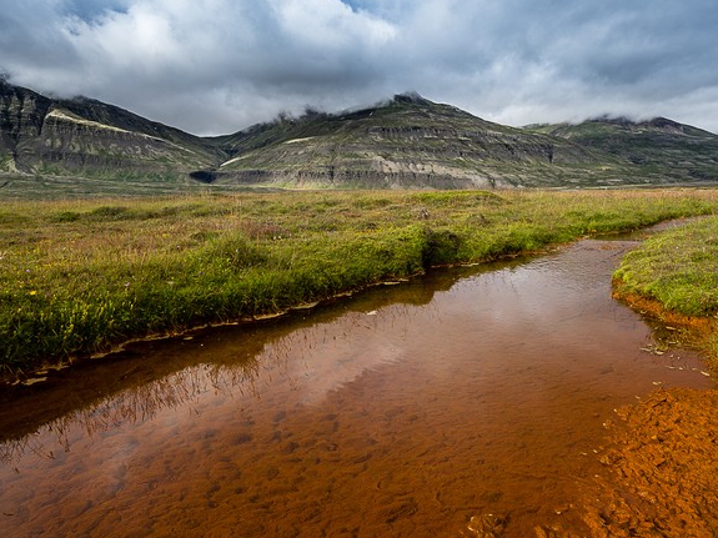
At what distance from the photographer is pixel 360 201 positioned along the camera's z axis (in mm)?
44901

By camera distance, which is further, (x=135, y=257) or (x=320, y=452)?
(x=135, y=257)

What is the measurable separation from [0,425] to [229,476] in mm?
5106

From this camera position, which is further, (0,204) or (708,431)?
(0,204)

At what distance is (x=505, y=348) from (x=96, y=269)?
40.2 ft

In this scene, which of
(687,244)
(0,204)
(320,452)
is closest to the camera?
(320,452)

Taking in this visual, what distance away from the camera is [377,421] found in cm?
766

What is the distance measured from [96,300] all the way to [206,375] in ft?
14.0

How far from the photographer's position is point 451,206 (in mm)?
40128

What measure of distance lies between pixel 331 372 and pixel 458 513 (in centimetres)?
490

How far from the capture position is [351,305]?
596 inches

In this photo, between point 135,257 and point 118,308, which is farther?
point 135,257

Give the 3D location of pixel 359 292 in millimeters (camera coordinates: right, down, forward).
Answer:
(72, 919, 16602)

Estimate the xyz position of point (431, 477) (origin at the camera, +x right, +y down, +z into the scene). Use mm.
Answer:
(1062, 2984, 6076)

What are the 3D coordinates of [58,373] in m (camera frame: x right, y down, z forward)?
(-6.86, 2.41, 10.49)

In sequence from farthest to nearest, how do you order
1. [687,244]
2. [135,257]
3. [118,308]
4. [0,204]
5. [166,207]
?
[0,204] > [166,207] > [687,244] > [135,257] > [118,308]

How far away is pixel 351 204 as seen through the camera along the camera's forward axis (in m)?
43.1

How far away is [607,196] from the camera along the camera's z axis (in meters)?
54.1

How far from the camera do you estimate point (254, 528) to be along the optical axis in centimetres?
559

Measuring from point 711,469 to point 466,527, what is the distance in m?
3.44

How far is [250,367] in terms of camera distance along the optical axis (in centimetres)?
1044

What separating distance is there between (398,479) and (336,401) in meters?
2.63

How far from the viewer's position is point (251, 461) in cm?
686
